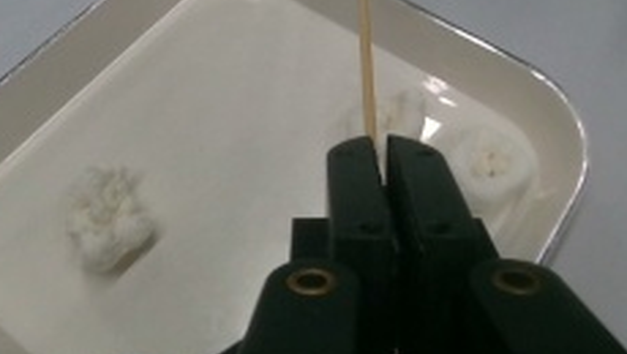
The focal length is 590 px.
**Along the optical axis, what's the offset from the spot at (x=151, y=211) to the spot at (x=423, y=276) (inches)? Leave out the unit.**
-3.7

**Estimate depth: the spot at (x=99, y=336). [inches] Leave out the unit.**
6.1

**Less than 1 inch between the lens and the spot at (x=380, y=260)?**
No.

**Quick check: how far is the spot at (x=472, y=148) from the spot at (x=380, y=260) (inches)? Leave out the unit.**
3.8

